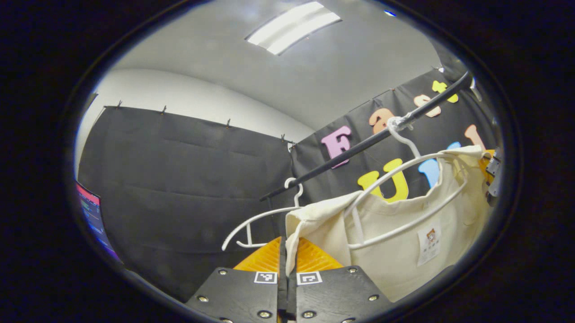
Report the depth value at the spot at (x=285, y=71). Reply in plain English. It's about 1666 millimetres away.
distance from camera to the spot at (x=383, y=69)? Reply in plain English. Estimated at 1443 millimetres.
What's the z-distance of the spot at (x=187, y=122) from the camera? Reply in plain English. It's about 933 millimetres away.
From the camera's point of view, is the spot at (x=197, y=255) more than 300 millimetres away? yes
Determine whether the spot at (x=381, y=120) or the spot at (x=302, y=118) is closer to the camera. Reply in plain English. The spot at (x=381, y=120) is closer.
